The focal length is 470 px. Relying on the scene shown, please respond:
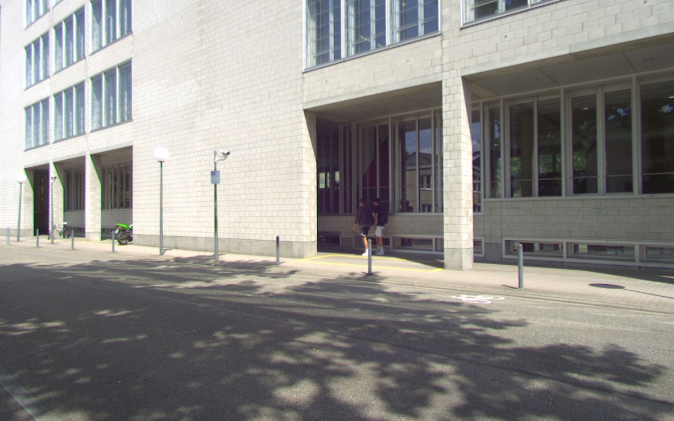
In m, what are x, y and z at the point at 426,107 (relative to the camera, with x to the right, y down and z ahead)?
(2.85, -3.21, 15.14)

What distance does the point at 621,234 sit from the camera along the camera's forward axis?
12.0 meters

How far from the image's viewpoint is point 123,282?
10226mm

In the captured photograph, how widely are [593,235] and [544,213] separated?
1.27 m

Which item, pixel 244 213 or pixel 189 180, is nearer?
pixel 244 213

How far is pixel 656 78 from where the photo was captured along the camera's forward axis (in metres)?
11.9

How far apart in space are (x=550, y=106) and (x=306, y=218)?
9067mm

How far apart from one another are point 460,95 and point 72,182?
30.7 m

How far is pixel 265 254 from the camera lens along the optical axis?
53.4 ft

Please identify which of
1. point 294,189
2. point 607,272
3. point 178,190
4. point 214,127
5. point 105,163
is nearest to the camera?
point 607,272

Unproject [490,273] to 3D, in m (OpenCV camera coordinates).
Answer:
(3.68, 1.46, 11.58)

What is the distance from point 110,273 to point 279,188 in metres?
5.95

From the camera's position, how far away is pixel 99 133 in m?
24.6

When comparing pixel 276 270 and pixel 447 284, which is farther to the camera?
pixel 276 270

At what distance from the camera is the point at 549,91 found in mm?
13354

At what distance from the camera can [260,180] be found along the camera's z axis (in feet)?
54.0

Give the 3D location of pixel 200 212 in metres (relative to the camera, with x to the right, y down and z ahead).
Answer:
(-5.48, 0.06, 18.70)

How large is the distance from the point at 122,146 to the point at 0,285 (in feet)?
46.5

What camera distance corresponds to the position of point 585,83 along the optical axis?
12.5m

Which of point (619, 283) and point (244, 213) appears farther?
point (244, 213)

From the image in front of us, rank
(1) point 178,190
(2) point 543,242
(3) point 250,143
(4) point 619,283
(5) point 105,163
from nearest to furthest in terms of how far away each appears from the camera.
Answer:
1. (4) point 619,283
2. (2) point 543,242
3. (3) point 250,143
4. (1) point 178,190
5. (5) point 105,163

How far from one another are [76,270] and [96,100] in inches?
612

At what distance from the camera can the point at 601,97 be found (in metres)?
15.2
